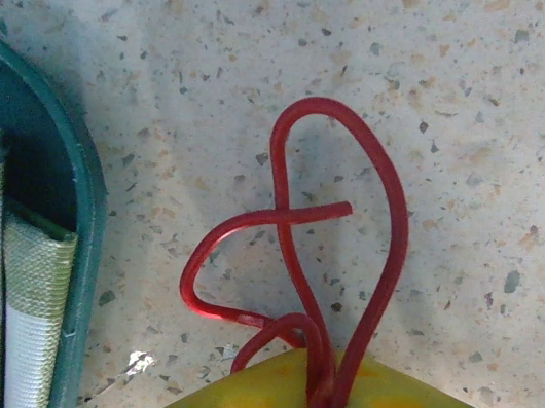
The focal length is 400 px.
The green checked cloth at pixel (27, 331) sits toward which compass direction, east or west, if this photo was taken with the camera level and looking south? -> East
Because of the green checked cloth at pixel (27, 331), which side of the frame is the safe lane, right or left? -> Right
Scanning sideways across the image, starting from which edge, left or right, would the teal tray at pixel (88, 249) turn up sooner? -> Left
